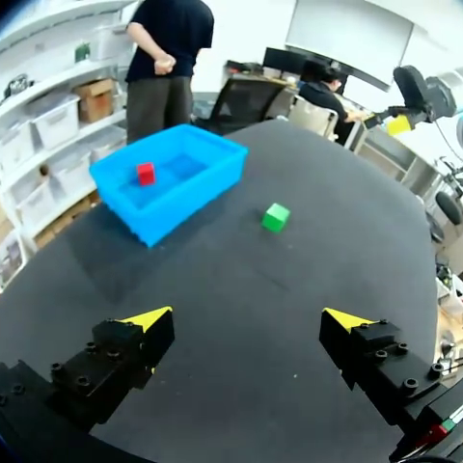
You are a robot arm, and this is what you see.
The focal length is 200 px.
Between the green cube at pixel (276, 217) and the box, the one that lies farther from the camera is the green cube.
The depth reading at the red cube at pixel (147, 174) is 31.4 centimeters.
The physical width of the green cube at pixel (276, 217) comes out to 3.5 centimeters.
